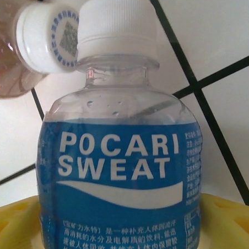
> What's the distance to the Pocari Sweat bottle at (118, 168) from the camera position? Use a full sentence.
Along the camera's viewing axis, the Pocari Sweat bottle at (118, 168) is 6.1 cm out.
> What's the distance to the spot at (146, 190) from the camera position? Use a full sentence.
Along the camera's viewing axis, the spot at (146, 190) is 6.2 cm out.
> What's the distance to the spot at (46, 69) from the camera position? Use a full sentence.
Along the camera's viewing axis, the spot at (46, 69) is 9.7 cm out.
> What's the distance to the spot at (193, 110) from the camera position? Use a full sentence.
Along the camera's viewing axis, the spot at (193, 110) is 10.6 cm out.
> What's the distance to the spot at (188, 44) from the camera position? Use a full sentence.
Along the camera's viewing axis, the spot at (188, 44) is 10.4 cm out.
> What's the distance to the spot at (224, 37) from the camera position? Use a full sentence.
Along the camera's viewing axis, the spot at (224, 37) is 9.8 cm out.
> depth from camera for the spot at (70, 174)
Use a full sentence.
From the viewpoint of this photo, the spot at (70, 174) is 6.3 cm away.
